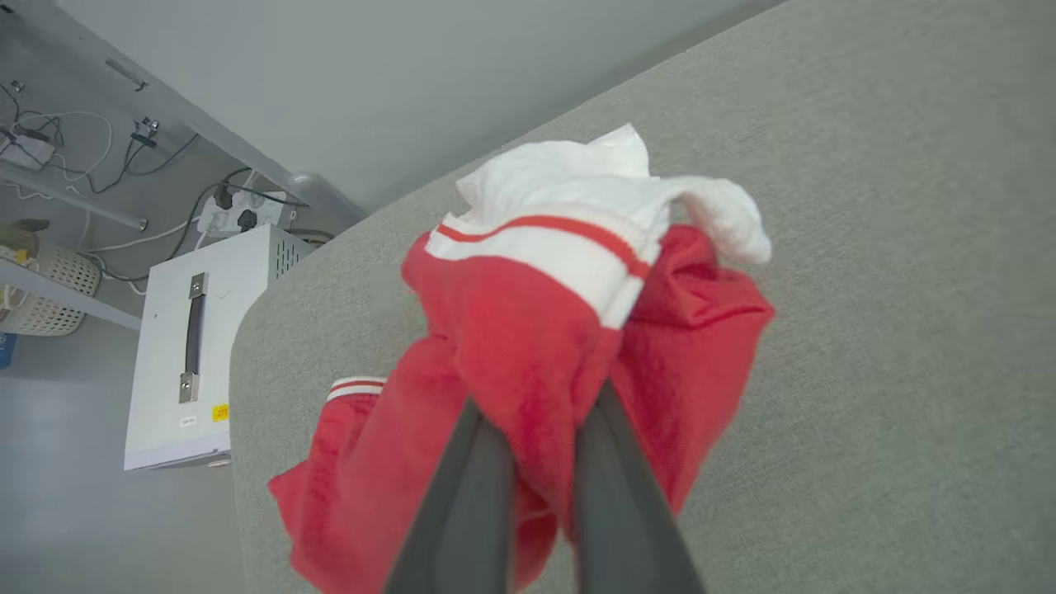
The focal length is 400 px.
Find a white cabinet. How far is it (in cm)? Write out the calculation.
Pixel: (165, 363)
Edges: (150, 468), (239, 234)
Size in the image = √((239 - 150)² + (468 - 234)²) = 250 px
True size ≈ 36.2 cm
Distance = focal length × true size / size in the image = 400 × 36.2 / 250 = 57.9 cm
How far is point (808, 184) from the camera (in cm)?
24.1
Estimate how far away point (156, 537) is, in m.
0.705
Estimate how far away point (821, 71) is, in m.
0.269
